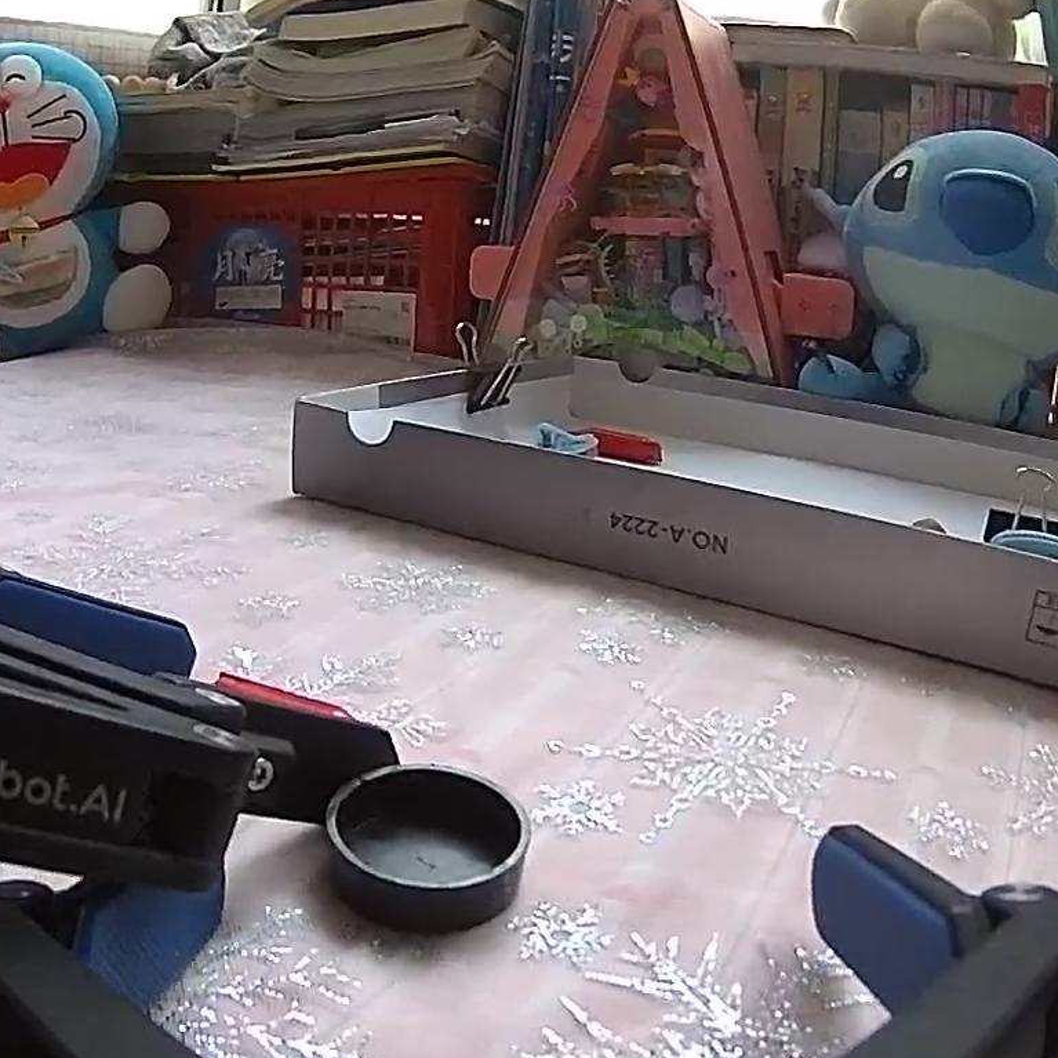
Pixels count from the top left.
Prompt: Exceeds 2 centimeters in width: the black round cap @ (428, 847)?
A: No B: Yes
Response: B: Yes

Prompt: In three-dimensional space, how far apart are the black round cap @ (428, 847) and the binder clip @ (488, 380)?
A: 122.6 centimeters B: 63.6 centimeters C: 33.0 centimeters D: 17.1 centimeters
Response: C: 33.0 centimeters

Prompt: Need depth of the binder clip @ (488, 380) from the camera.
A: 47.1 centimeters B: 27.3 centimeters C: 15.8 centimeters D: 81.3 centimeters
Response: A: 47.1 centimeters

